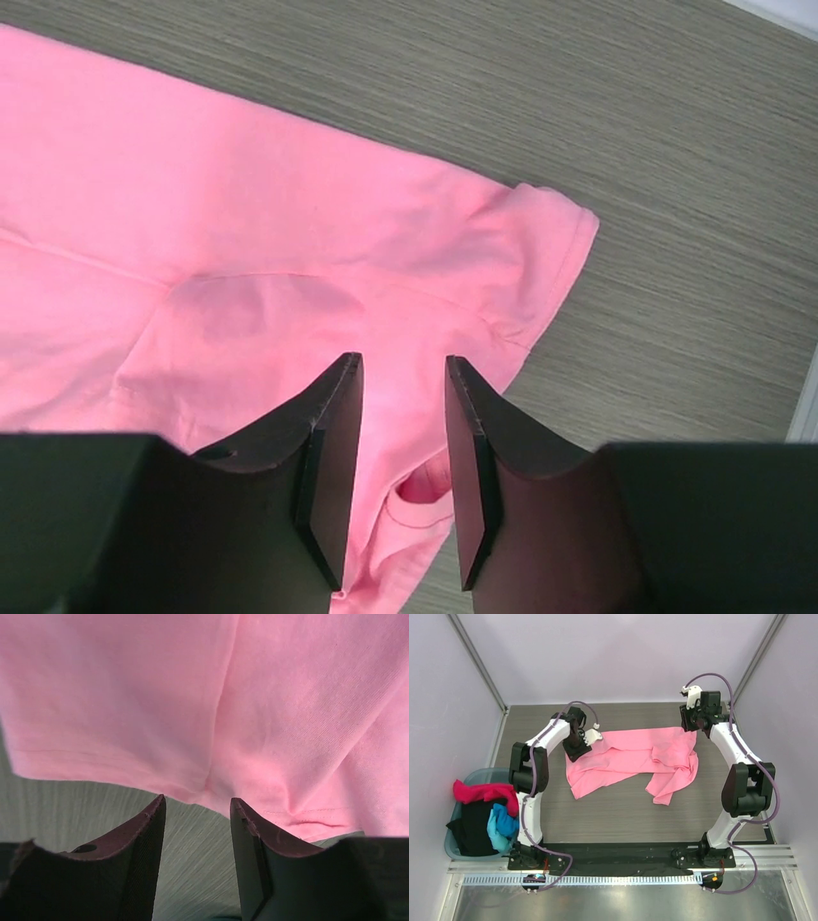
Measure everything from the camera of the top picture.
How far is the sleeve at (537,255) away from the pink cloth at (257,267)? Tell me briefly. -> Just about 163 mm.
What's the depth to the sleeve at (537,255)? Tell me briefly. -> It's roughly 276 mm from the lens.
What is the depth value of the point at (386,51)? Tell me briefly. -> Around 304 mm.
From where the camera stands, is the point at (499,113) or the point at (514,448) closer? Tell me briefly. -> The point at (514,448), it seems.
At what distance from the camera does the pink cloth at (257,267) appear? Tell me briefly. -> It's roughly 298 mm from the lens.
Guess how far the point at (727,286) is from the lens. Tell me briefly. -> It's 326 mm away.
Say how far the point at (386,51) is from the point at (97,268). Tell me briefly. -> Estimated: 216 mm.
Along the viewing direction, how far away is the point at (452,549)? Tell me briefly. -> The camera is 311 mm from the point at (452,549).
